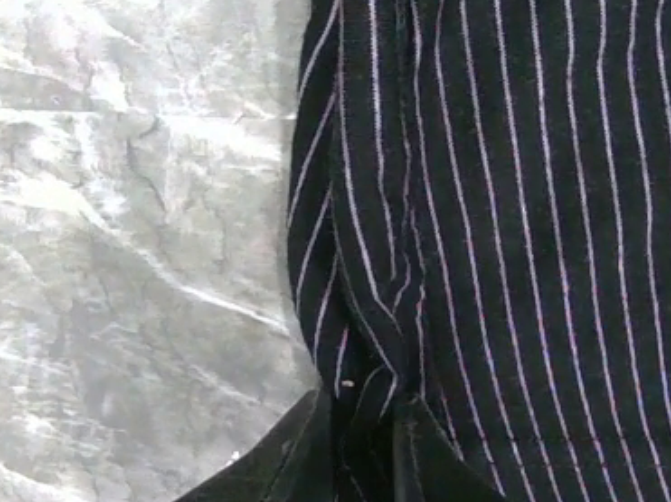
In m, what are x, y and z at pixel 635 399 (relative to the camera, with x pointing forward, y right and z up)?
(0.140, 0.056, -0.028)

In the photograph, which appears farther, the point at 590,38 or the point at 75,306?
the point at 75,306

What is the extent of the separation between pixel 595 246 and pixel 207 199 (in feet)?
0.221

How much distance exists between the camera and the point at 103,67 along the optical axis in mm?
130

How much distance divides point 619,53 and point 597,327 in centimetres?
4.7

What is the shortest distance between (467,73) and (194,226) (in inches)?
2.09

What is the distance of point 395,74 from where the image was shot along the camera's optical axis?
0.411 feet

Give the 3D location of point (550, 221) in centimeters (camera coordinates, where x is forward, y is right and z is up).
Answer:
(13.3, 3.7, 0.5)

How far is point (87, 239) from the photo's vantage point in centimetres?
14.1

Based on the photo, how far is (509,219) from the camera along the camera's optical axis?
0.133m

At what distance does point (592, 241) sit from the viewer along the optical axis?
0.437 ft

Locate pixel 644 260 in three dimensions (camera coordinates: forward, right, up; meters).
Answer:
(0.133, 0.054, -0.002)

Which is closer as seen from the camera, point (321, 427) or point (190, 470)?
point (321, 427)

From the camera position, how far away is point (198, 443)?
6.14 inches

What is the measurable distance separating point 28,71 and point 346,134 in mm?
52

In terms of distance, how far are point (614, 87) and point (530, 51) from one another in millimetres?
15

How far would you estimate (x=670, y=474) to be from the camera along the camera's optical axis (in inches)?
5.65

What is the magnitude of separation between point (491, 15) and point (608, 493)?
3.60 inches

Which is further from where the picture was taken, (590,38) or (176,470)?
(176,470)

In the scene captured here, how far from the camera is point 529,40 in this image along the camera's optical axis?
12.4 centimetres

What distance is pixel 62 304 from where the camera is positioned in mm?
145
